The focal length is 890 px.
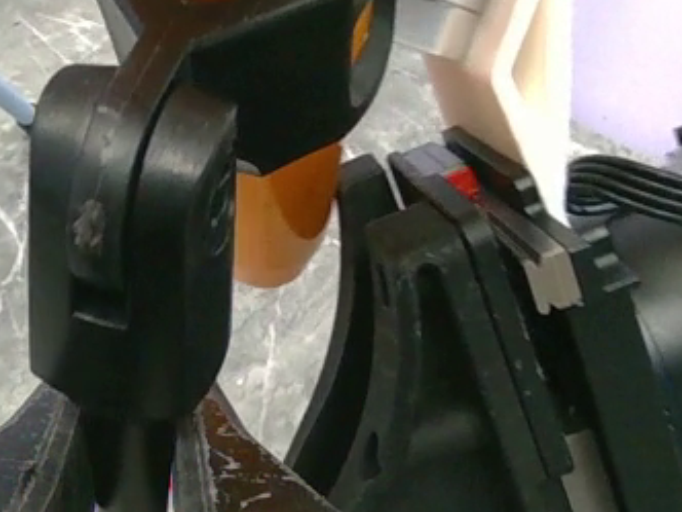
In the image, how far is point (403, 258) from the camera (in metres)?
0.15

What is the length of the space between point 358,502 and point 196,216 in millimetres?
94

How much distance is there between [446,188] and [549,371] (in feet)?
0.12

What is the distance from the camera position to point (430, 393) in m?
0.16

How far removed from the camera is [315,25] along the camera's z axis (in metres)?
0.10

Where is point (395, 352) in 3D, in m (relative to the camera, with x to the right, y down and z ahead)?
(0.009, 0.017, 0.159)

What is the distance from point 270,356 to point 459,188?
0.31 metres

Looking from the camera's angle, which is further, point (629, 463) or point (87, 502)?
point (629, 463)

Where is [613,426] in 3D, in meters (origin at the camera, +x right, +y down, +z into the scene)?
(0.044, 0.028, 0.155)

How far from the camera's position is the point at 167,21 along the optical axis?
0.10m

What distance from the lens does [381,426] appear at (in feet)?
0.54

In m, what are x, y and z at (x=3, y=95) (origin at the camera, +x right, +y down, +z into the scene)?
(-0.195, -0.093, 0.490)

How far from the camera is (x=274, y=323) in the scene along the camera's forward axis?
0.48m

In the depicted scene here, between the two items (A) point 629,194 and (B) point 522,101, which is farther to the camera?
(A) point 629,194

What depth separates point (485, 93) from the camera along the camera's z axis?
15.7 centimetres

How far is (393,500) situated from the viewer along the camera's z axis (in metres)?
0.17

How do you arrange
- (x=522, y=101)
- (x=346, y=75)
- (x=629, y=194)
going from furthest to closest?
(x=629, y=194) → (x=522, y=101) → (x=346, y=75)

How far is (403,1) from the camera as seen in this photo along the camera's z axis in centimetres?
15.6

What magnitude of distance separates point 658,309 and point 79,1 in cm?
62.3

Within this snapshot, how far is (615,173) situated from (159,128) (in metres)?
0.11

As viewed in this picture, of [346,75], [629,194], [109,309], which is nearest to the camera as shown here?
[109,309]

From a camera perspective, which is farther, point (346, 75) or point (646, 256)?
point (646, 256)
